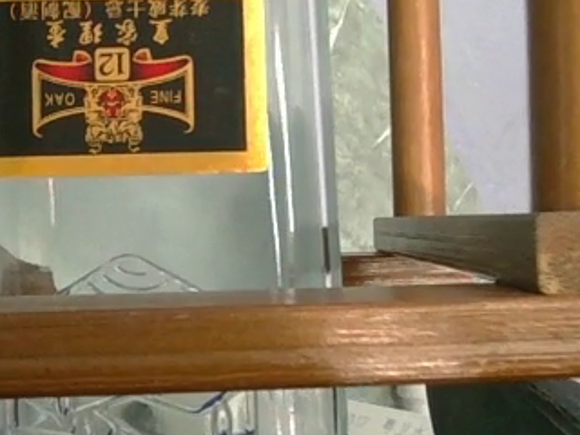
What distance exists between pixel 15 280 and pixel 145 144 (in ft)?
0.09

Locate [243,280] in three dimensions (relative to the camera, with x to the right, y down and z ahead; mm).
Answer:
(-7, 9, 116)

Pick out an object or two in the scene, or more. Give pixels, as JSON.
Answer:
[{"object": "clear wine bottle", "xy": [120, 6]}]

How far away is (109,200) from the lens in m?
0.11

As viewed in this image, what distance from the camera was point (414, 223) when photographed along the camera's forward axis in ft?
0.46

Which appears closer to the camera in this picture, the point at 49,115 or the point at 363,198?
the point at 49,115

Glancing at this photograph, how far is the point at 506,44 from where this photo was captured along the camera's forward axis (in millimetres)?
457

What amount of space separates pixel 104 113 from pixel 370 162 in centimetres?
35.2

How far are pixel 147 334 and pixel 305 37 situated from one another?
61 millimetres

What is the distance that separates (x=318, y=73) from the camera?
123mm

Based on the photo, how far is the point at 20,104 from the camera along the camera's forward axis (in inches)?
4.36

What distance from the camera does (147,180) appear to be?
113 millimetres

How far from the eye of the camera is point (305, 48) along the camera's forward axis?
12.1cm

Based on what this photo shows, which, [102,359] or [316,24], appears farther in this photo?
[316,24]

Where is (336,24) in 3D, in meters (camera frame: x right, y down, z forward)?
(0.024, -0.106, 0.434)

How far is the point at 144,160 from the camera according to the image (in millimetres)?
113

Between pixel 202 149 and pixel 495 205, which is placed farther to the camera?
pixel 495 205

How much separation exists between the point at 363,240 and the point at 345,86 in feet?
0.28
